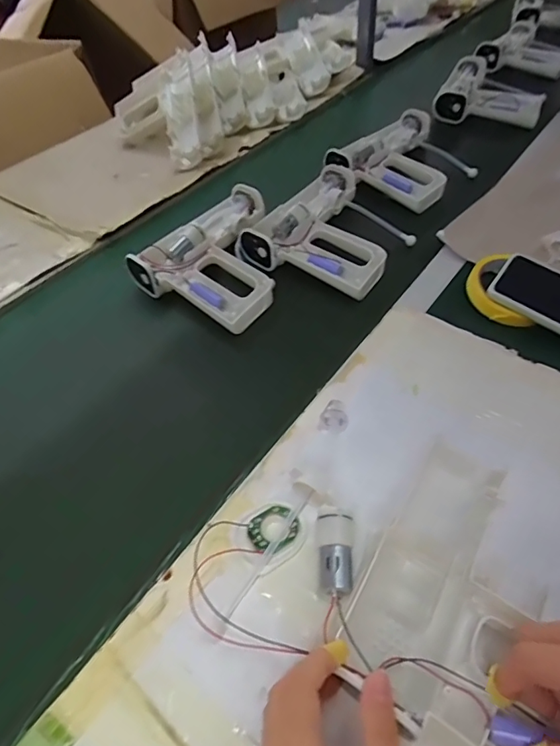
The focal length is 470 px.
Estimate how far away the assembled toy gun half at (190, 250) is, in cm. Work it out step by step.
Opposite edges: (133, 281), (262, 199)
True size ≈ 20.2 cm
Size in the image = sqrt((262 - 133)^2 + (281 - 199)^2) = 153 px
Distance = focal length * true size / size in the image = 470 * 20.2 / 153 = 62.1 cm
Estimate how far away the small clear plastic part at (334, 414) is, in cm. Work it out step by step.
Opposite edges: (333, 399), (333, 433)
True size ≈ 3.1 cm
Size in the image = 433 - 399 = 34 px
Distance = focal length * true size / size in the image = 470 * 3.1 / 34 = 42.9 cm
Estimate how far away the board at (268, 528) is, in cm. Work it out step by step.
Opposite edges: (253, 546), (298, 518)
True size ≈ 4.1 cm
Size in the image = sqrt((298 - 253)^2 + (546 - 518)^2) = 53 px
Distance = focal length * true size / size in the image = 470 * 4.1 / 53 = 36.4 cm
